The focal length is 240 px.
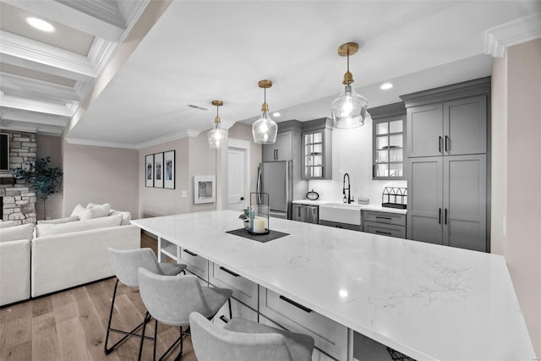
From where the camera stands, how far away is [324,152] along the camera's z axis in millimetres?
4523

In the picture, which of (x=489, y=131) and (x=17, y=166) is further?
(x=17, y=166)

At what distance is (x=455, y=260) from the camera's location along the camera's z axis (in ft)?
4.28

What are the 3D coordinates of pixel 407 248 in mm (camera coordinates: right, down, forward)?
(856, 424, 1528)

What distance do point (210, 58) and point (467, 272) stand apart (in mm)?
1965

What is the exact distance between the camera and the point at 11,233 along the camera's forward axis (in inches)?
105

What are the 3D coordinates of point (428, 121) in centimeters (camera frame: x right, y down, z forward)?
(201, -76, 311)

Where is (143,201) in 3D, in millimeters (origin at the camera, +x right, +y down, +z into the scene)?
(-3148, 523, 6027)

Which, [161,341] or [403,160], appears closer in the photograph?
[161,341]

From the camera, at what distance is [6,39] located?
2.05 meters

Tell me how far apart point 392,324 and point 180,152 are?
4.38m

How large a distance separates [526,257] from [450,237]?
177 centimetres

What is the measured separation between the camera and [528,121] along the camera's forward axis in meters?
1.35

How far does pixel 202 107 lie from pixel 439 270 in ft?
8.99

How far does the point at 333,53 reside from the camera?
1.65 m

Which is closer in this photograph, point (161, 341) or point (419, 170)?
point (161, 341)

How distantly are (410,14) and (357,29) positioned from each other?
0.26 m

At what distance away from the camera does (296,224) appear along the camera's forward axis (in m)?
2.27

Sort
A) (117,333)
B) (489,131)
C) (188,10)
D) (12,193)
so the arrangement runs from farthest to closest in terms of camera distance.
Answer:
1. (12,193)
2. (489,131)
3. (117,333)
4. (188,10)

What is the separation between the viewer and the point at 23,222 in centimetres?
513

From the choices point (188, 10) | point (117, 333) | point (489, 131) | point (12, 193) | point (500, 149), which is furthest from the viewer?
point (12, 193)

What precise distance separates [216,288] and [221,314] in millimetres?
373

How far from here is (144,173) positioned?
19.4 feet
